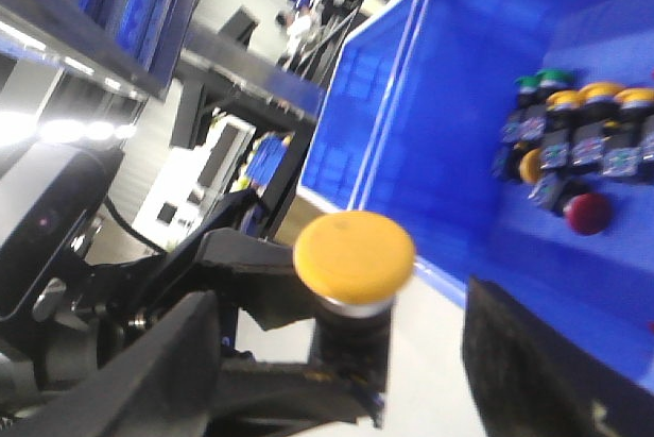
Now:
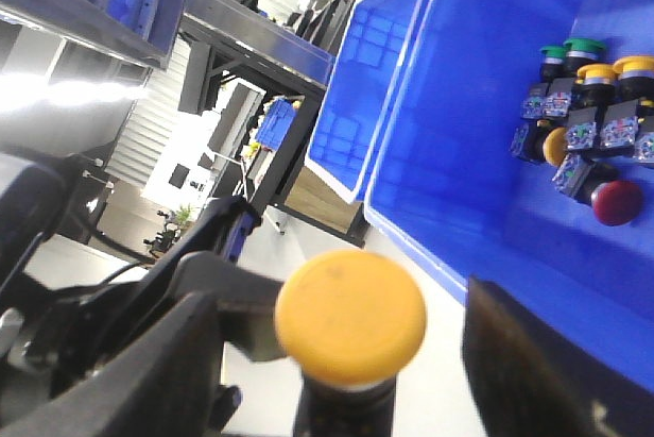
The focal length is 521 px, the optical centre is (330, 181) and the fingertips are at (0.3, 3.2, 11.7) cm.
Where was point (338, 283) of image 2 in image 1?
[344, 232]
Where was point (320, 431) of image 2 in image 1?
[330, 359]
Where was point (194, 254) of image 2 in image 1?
[216, 230]
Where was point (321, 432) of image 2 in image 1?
[331, 360]
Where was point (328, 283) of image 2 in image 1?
[336, 232]
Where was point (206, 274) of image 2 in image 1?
[228, 244]
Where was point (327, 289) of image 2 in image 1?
[336, 237]
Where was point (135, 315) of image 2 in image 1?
[166, 281]
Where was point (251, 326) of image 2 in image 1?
[264, 294]
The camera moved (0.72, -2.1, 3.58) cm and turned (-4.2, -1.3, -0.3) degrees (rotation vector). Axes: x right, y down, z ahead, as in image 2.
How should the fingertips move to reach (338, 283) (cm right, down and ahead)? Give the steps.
Match in image 1: (344, 232)
Lens distortion: small
Without the rotation = (344, 232) rotated by (4.2, 1.3, 0.3) degrees = (356, 194)
Parallax in y = 194 − 283 = -89 px
Pixels from centre = 194 − 181 = 13 px
Depth = (focal length × move down − pixels from centre × move ahead) / parallax = (521 × (-2.1) − 13 × 3.58) / (-89) = (-1094.1 − 46.54) / (-89) = -1140.64 / (-89) = 12.8 cm
Right of the camera = (x − centre x) × depth / focal length = (338 − 330) × 12.8 / 521 = 0.2 cm
Down from the camera = (y − centre y) × depth / focal length = (283 − 181) × 12.8 / 521 = 2.5 cm
Offset = (right, down, depth) − fingertips = (0.2, 2.5, 12.8) − (0.3, 3.2, 11.7) = (-0.1, -0.7, 1.1) cm
Would the fingertips close on that exact spot? maybe
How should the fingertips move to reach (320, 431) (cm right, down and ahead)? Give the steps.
Match in image 1: (330, 359)
Lens distortion: small
Without the rotation = (330, 359) rotated by (4.2, 1.3, 0.3) degrees = (341, 317)
Parallax in y = 317 − 431 = -114 px
Pixels from centre = 317 − 181 = 136 px
Depth = (focal length × move down − pixels from centre × move ahead) / parallax = (521 × (-2.1) − 136 × 3.58) / (-114) = (-1094.1 − 486.88) / (-114) = -1580.98 / (-114) = 13.9 cm
Right of the camera = (x − centre x) × depth / focal length = (320 − 330) × 13.9 / 521 = -0.3 cm
Down from the camera = (y − centre y) × depth / focal length = (431 − 181) × 13.9 / 521 = 6.7 cm
Offset = (right, down, depth) − fingertips = (-0.3, 6.7, 13.9) − (0.3, 3.2, 11.7) = (-0.6, 3.5, 2.2) cm
Would the fingertips close on that exact spot? no
